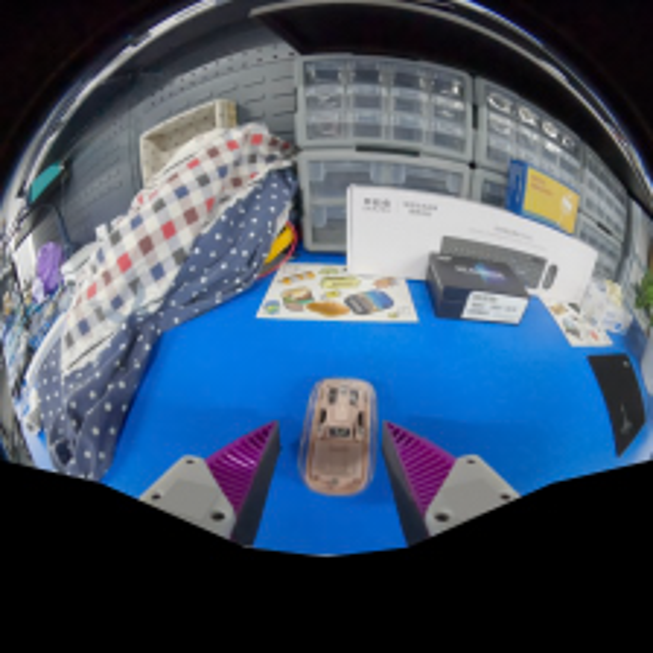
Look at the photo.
- proximity winner the surface at (x=348, y=534) vs the surface at (x=424, y=155): The surface at (x=348, y=534)
- closer to viewer the surface at (x=249, y=188) vs the surface at (x=336, y=432): The surface at (x=336, y=432)
- farther target (the surface at (x=429, y=345), the surface at (x=257, y=220)): The surface at (x=257, y=220)
- the surface at (x=424, y=155) / the surface at (x=336, y=432) distance: 40.0cm
- the surface at (x=520, y=435) depth: 17.8cm
